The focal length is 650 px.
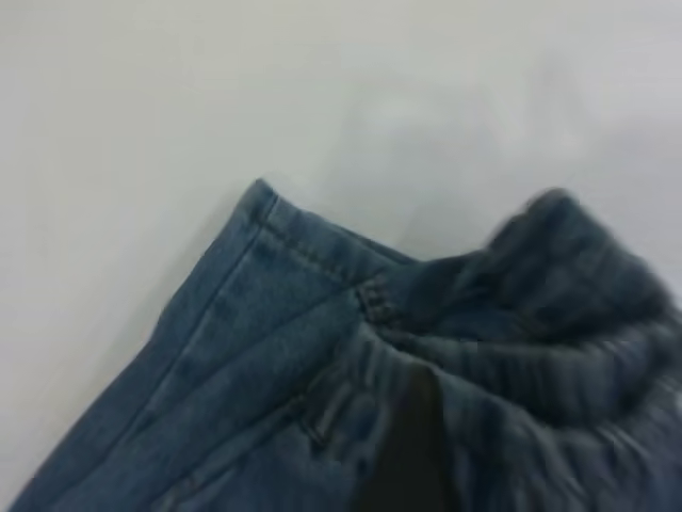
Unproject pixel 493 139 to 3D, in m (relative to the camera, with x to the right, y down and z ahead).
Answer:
(0.062, -0.053, 0.279)

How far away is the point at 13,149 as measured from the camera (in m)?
0.281

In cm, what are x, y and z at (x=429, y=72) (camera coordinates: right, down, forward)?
(3.6, -8.6, 29.2)

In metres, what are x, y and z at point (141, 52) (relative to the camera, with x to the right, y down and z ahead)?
(-0.094, -0.096, 0.300)

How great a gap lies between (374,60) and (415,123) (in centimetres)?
3.8

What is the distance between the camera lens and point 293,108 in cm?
28.7

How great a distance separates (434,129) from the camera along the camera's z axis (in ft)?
0.921

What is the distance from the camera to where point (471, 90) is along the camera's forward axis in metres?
0.288

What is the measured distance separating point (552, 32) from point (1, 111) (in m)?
0.248

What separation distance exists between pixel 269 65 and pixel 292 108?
0.026 m

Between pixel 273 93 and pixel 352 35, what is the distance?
47 mm

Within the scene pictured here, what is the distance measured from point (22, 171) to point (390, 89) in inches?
6.32

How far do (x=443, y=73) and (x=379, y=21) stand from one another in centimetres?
4.1

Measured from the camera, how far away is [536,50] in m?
0.296

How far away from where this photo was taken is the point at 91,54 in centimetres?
30.0

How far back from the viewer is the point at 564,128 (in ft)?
0.920

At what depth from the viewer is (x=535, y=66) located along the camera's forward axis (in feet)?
0.960

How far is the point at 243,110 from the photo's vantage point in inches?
11.30
